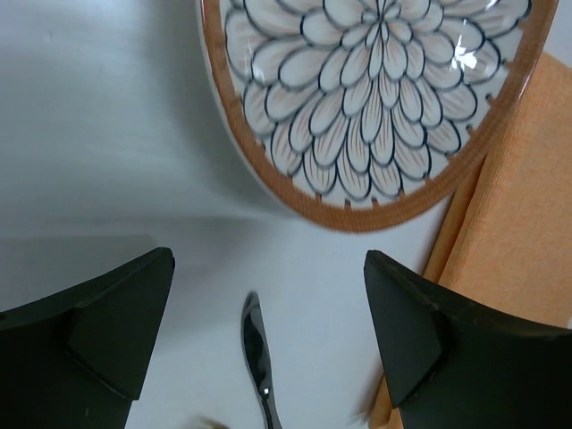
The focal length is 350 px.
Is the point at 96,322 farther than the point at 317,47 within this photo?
No

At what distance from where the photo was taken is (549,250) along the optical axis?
0.428 metres

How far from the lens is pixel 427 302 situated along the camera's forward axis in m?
0.088

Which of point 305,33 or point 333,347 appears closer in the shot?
point 305,33

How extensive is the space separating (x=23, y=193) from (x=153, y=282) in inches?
2.35

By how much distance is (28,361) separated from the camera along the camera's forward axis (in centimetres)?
6.6

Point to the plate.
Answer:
[375, 99]

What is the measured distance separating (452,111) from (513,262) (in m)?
0.261

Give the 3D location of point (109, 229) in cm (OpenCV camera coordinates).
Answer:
(-7.4, 0.5, 15.2)

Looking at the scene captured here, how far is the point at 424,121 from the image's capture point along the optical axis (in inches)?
8.16

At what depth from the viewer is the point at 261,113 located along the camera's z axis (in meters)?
0.146

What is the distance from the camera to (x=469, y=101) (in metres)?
0.210

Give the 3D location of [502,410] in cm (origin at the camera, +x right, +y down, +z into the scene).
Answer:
(3.9, 3.4, 6.1)

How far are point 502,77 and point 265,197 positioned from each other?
0.520ft

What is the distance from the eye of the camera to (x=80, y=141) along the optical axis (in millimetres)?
133

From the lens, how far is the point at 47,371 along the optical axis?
2.82 inches

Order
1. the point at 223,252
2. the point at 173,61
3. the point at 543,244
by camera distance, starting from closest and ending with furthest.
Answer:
the point at 173,61 → the point at 223,252 → the point at 543,244

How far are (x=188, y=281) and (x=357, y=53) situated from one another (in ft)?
0.471
